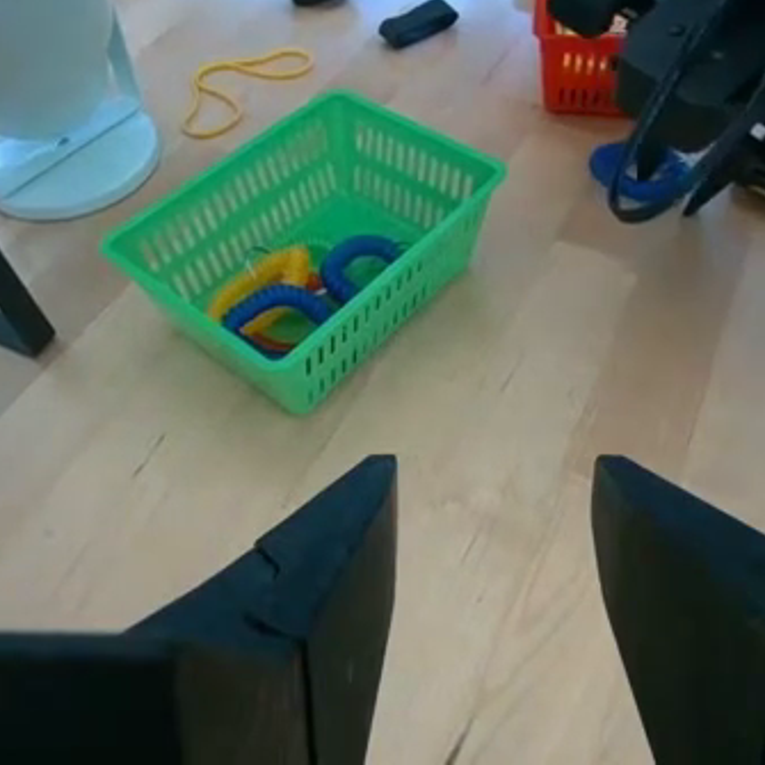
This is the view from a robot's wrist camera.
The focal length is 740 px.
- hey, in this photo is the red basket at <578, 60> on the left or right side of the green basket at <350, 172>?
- Right
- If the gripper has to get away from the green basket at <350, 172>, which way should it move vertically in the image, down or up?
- Down
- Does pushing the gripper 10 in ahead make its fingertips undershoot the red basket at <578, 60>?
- Yep
